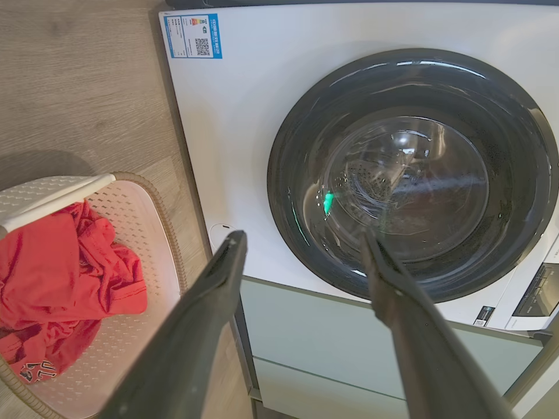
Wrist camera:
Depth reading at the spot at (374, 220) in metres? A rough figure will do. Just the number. 0.56
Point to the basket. (137, 233)
